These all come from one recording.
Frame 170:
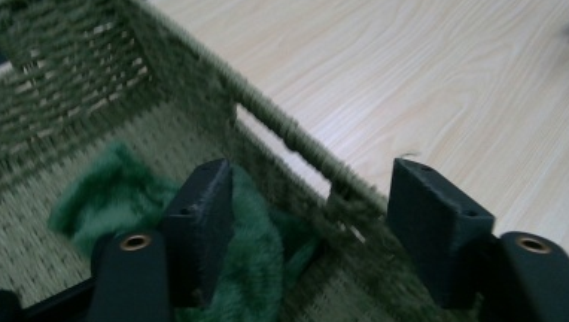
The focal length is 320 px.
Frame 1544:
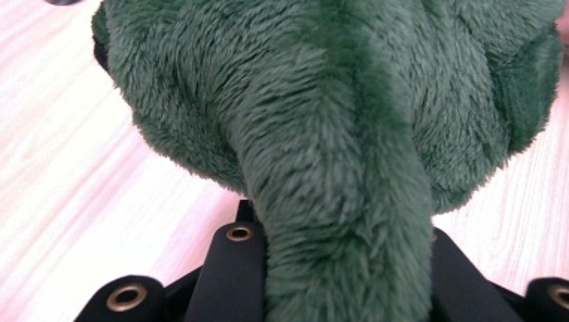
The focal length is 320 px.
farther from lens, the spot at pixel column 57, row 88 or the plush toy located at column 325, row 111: the spot at pixel column 57, row 88
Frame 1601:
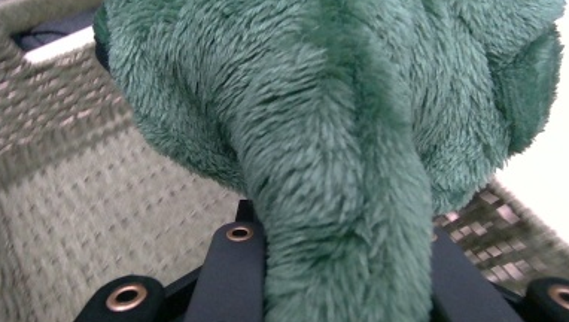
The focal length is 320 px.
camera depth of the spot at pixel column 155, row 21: 76 millimeters
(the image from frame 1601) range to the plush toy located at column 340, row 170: 63 millimeters
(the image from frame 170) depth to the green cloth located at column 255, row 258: 175 millimeters
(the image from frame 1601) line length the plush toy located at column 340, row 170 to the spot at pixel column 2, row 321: 257 millimeters
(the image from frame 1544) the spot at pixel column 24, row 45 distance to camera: 289 millimeters
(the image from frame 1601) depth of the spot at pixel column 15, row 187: 267 millimeters
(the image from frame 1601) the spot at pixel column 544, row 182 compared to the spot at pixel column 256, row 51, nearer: the spot at pixel column 256, row 51
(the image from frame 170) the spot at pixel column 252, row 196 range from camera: 193 millimeters
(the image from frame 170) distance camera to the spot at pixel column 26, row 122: 271 millimeters
